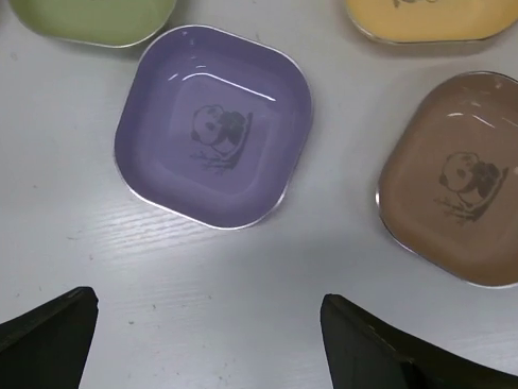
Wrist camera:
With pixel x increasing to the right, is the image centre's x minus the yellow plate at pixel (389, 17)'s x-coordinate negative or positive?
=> negative
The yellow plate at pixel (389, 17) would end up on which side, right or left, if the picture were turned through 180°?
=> left
